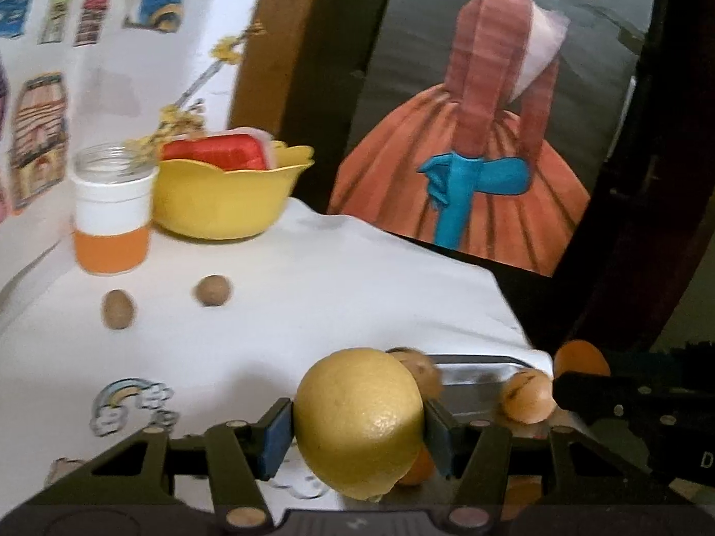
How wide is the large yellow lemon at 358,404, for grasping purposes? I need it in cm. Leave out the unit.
4.9
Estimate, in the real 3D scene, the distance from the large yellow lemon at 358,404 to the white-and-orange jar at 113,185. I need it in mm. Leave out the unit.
267
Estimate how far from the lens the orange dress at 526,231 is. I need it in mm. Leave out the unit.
832
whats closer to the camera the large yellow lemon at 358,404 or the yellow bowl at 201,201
large yellow lemon
